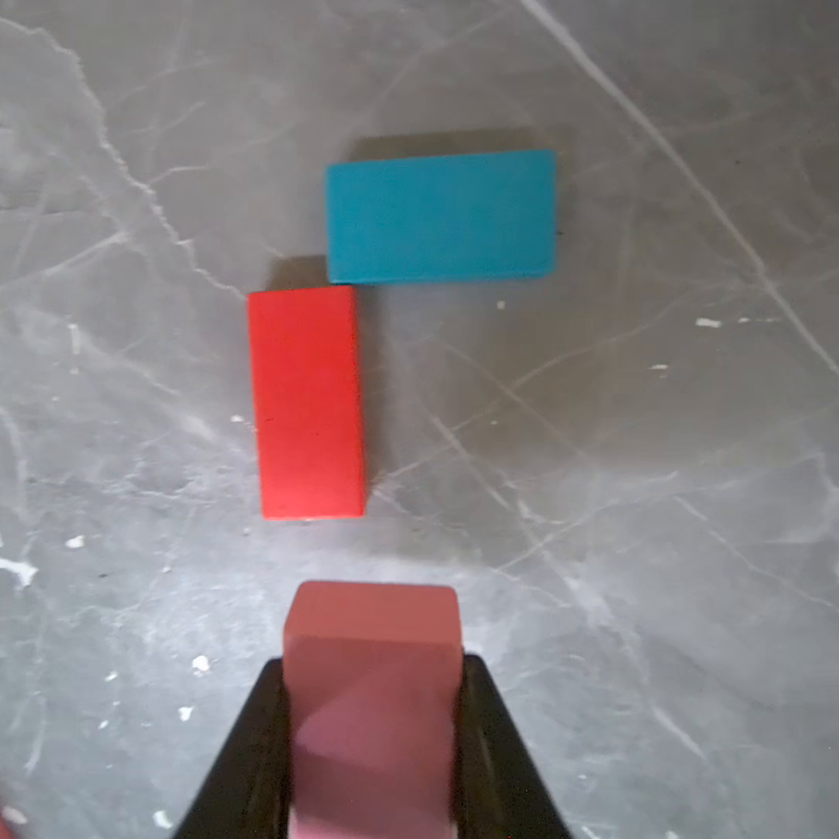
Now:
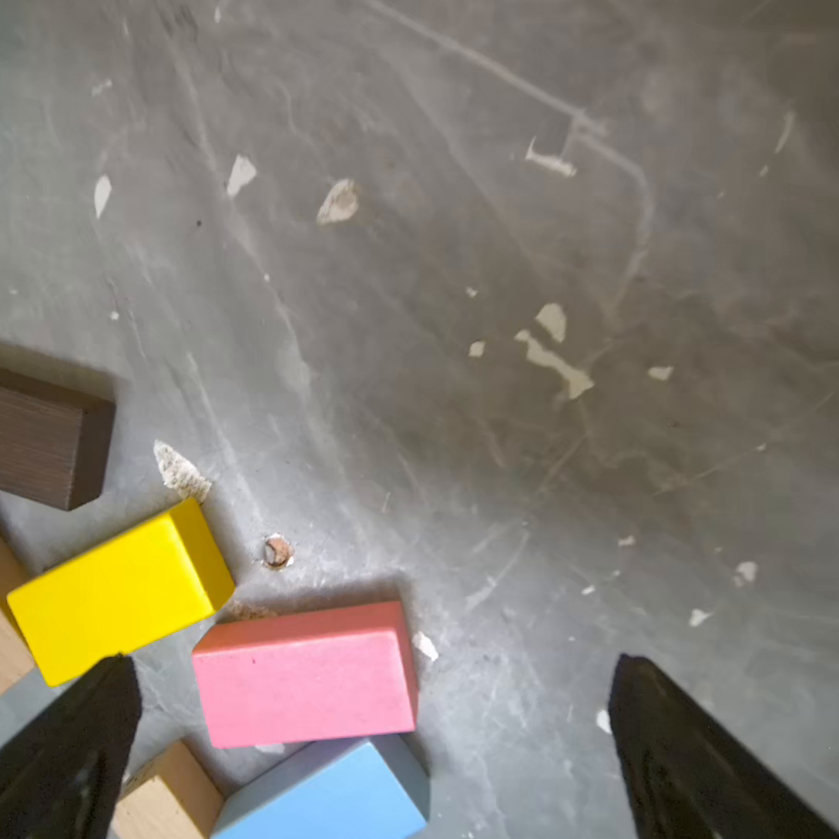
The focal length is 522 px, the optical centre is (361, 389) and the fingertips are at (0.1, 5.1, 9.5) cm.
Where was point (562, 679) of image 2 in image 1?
[118, 800]
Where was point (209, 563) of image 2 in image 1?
out of view
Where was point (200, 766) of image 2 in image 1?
out of view
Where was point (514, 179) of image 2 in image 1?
out of view
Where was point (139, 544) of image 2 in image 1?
out of view
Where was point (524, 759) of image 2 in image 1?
out of view
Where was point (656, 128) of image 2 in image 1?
out of view
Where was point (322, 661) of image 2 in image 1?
out of view
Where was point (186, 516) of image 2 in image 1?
out of view
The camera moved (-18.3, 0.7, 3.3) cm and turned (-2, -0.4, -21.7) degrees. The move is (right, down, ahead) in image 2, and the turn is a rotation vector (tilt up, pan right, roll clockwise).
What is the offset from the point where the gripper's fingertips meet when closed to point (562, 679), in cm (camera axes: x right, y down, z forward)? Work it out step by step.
Same point in image 1: (118, 800)
Lens distortion: small
Without the rotation = (118, 800) rotated by (2, 0.4, 21.7) degrees = (0, 656)
Parallax in x = 0 − 562 = -562 px
Pixels from centre = 0 − 361 = -361 px
Depth = (focal length × move right − pixels from centre × move ahead) / parallax = (522 × (-18.3) − (-361) × 3.3) / (-562) = (-9552.6 − (-1191.3)) / (-562) = -8361.3 / (-562) = 14.9 cm
Right of the camera ≈ 5.7 cm
Down from the camera ≈ 7.7 cm
Offset = (right, down, depth) − fingertips = (5.7, 7.7, 14.9) − (0.1, 5.1, 9.5) = (5.6, 2.6, 5.4) cm
If I closed now, would that point be between the fingertips? no
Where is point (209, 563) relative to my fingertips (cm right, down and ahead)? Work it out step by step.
Same point in image 1: out of view, so can't triangulate
Depth ≈ 15.4 cm
Right of the camera ≈ -4.5 cm
Down from the camera ≈ 4.8 cm
Offset = (right, down, depth) − fingertips = (-4.5, 4.8, 15.4) − (0.1, 5.1, 9.5) = (-4.6, -0.3, 5.9) cm
If I closed now, would that point be between the fingertips? no
